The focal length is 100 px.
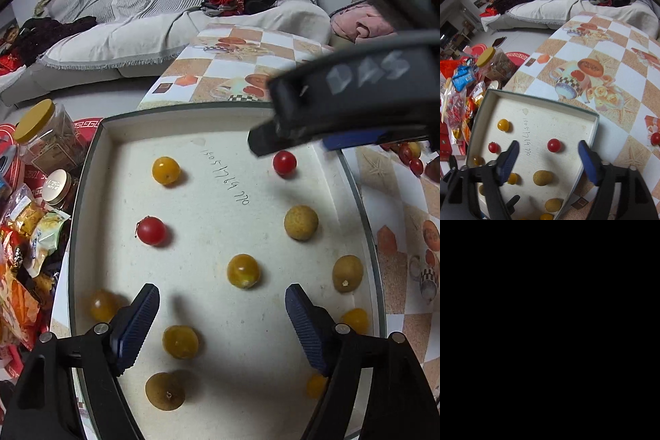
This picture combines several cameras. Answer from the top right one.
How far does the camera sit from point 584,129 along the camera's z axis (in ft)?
0.48

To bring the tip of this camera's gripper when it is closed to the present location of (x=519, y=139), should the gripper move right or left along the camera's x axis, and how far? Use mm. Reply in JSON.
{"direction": "left", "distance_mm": 52}

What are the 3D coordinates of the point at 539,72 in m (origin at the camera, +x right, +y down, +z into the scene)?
(-0.022, -0.078, 0.204)

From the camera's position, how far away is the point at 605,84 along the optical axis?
0.16m

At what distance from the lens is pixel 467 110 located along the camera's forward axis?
36.4cm

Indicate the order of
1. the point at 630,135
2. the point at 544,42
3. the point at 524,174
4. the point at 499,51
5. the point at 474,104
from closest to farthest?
the point at 630,135, the point at 524,174, the point at 544,42, the point at 499,51, the point at 474,104

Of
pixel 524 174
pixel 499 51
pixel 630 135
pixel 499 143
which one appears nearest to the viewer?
pixel 630 135

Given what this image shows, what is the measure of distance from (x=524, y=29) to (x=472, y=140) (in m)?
1.81

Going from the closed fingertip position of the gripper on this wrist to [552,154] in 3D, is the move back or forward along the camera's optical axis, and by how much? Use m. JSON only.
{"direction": "forward", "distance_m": 0.020}

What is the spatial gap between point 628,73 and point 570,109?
14.6 cm

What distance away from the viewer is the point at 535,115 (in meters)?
0.17

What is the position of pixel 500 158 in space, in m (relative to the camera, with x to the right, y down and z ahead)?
(-0.042, 0.041, 0.075)

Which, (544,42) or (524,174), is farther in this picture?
(544,42)

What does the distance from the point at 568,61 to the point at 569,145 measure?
159 mm

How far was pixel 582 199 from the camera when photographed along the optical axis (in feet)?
0.37

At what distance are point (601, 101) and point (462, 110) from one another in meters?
0.54

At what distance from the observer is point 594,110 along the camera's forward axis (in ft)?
0.50

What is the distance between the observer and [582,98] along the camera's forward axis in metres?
0.17

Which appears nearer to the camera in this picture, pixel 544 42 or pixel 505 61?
pixel 544 42

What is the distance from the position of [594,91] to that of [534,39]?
130.3cm

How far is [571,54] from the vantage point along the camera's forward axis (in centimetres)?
19.6

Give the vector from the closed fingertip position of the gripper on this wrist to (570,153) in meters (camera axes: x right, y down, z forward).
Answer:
(0.031, 0.021, 0.014)

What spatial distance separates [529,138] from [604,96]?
0.463 ft

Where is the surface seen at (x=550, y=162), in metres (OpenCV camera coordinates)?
(0.002, 0.080, 0.144)

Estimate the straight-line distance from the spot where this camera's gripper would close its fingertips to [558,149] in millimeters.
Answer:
20

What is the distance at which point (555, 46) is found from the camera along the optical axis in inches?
8.52

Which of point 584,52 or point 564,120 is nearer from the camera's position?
point 564,120
